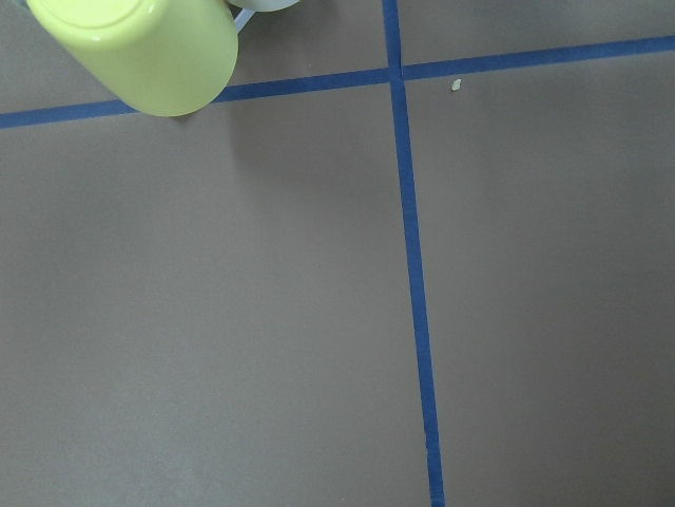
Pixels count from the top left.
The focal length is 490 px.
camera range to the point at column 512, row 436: 35 centimeters
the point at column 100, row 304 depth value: 35 centimeters
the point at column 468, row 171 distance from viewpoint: 33 centimeters
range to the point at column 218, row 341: 35 centimeters
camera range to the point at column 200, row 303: 34 centimeters
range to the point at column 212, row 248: 34 centimeters
